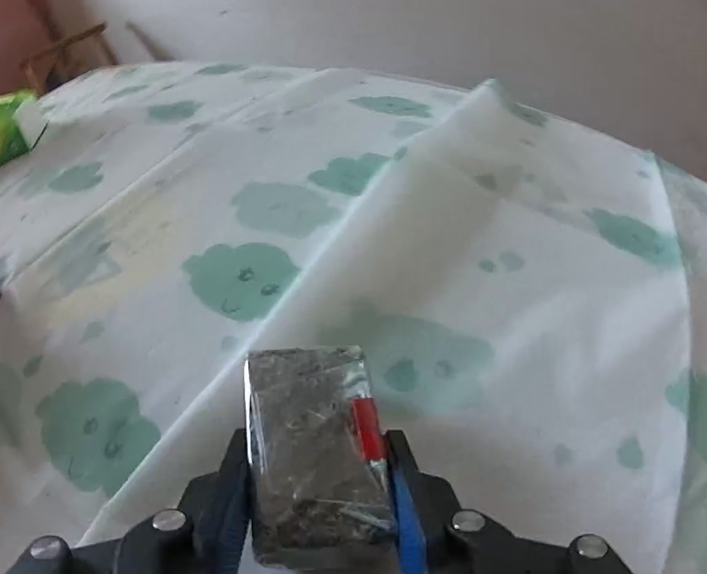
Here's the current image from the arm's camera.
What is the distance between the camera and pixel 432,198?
0.204 m.

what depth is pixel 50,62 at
1.196 m.

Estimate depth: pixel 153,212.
0.225 m.

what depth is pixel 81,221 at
0.229 m.

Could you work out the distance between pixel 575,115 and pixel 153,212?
0.956 m.

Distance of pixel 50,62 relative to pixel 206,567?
1.912 m.

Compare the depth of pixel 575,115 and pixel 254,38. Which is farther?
Pixel 254,38.

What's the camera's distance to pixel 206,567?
0.063 m.

